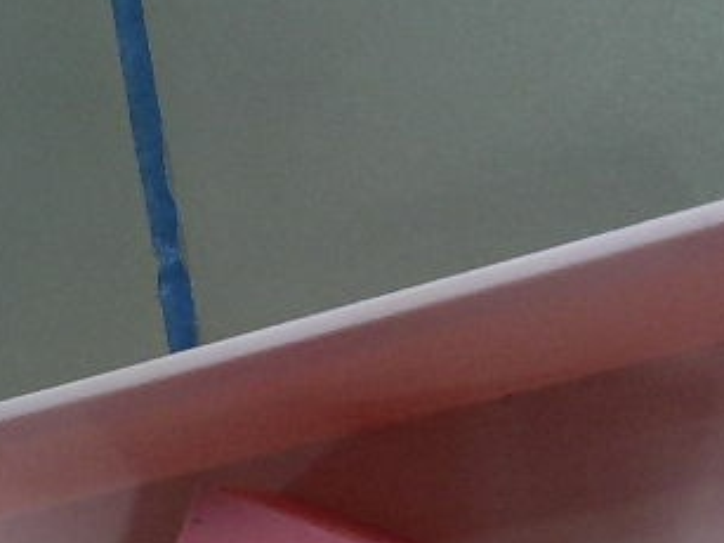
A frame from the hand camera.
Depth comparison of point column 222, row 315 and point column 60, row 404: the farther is point column 222, row 315.
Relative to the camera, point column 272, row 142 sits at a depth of 33.0 centimetres.
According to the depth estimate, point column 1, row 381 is 33.3 centimetres from the camera.
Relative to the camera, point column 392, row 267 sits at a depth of 31.4 centimetres.
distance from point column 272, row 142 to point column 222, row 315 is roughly 5.4 centimetres
